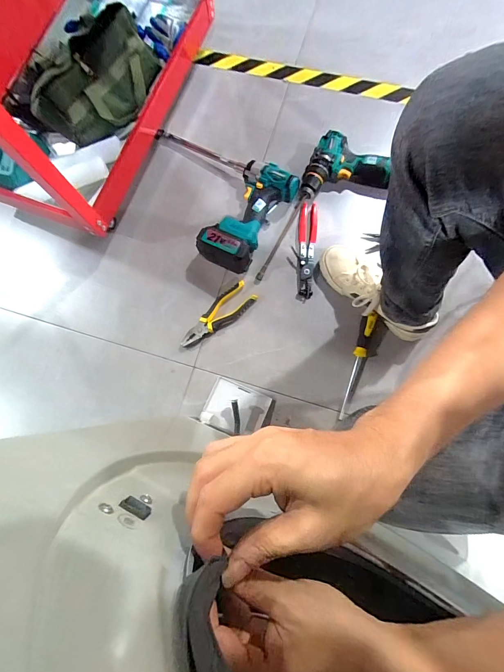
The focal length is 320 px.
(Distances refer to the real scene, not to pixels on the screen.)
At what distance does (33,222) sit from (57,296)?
173 millimetres

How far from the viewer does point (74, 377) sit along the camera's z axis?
2.151ft

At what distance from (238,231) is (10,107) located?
0.502 meters

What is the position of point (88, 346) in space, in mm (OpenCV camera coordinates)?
(-341, 22, 668)

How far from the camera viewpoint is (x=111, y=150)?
2.134 feet

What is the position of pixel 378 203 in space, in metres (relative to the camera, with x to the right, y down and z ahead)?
(0.279, -0.293, 0.708)

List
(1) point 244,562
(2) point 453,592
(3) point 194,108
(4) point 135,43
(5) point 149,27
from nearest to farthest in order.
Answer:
1. (1) point 244,562
2. (2) point 453,592
3. (4) point 135,43
4. (5) point 149,27
5. (3) point 194,108

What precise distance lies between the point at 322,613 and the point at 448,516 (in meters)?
0.240

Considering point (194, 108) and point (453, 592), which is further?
point (194, 108)

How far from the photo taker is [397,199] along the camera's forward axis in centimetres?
36.0

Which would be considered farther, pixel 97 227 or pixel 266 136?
pixel 266 136

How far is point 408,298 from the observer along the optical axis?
51.4 centimetres

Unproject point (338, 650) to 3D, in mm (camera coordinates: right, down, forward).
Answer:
(47, 172, 175)

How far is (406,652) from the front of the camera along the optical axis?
0.188 meters

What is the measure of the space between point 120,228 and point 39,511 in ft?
2.240

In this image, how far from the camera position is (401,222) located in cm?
38.6

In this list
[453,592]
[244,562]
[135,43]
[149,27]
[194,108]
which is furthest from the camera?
[194,108]

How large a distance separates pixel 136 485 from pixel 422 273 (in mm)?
419

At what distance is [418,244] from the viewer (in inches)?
14.99

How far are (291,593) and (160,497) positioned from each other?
107 millimetres

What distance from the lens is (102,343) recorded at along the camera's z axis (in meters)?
0.671

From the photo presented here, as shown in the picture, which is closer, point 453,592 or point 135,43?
point 453,592

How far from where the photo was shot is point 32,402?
643mm
